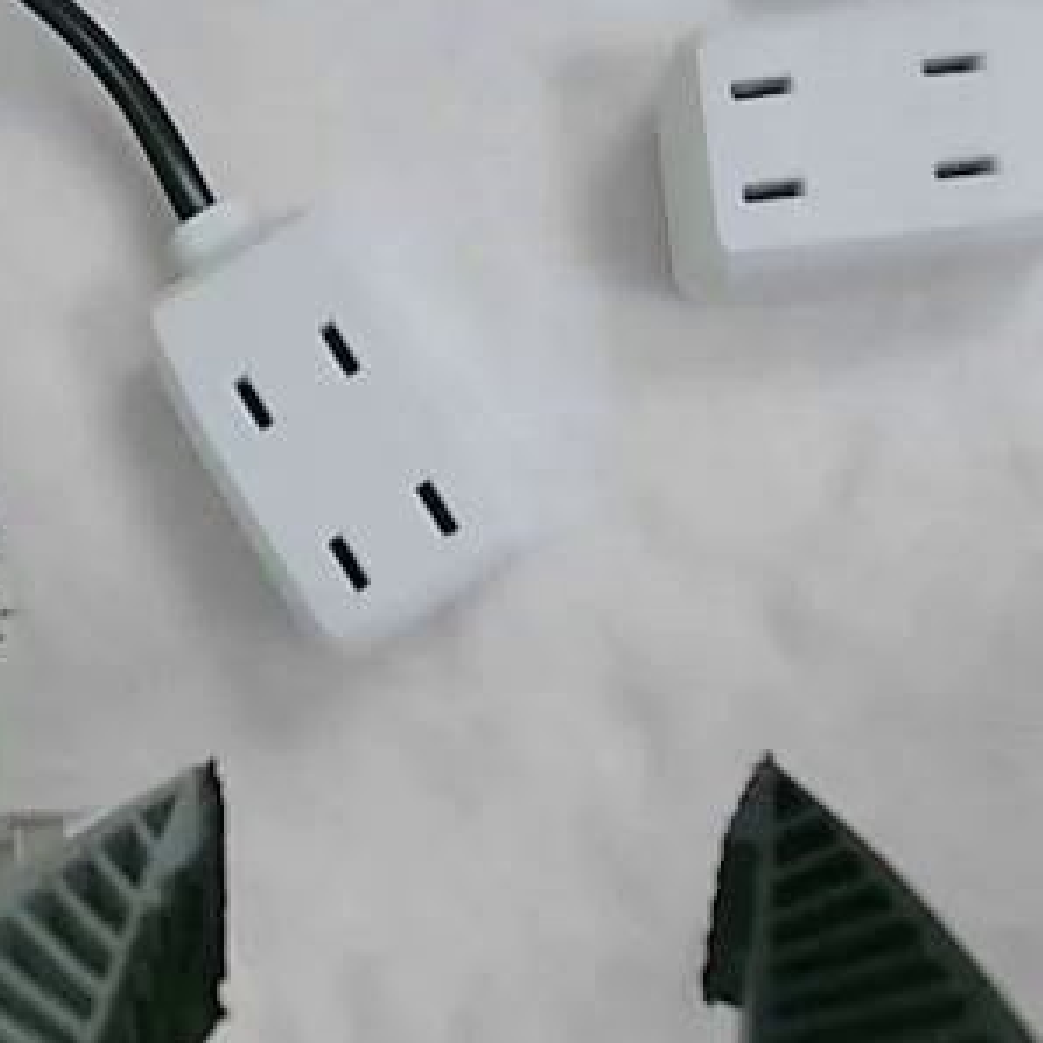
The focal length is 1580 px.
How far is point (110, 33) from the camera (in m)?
0.21
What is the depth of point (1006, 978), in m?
0.19
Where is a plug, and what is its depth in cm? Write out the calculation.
Pixel: (841, 148)
Endpoints: (896, 14), (920, 269)
Span in pixels = √((920 − 896)² + (269 − 14)²) = 256 px
Actual span ≈ 2.9 cm
Depth = focal length × actual span ÷ span in pixels = 1580 × 2.9 ÷ 256 = 17.9 cm
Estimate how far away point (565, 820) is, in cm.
19.9
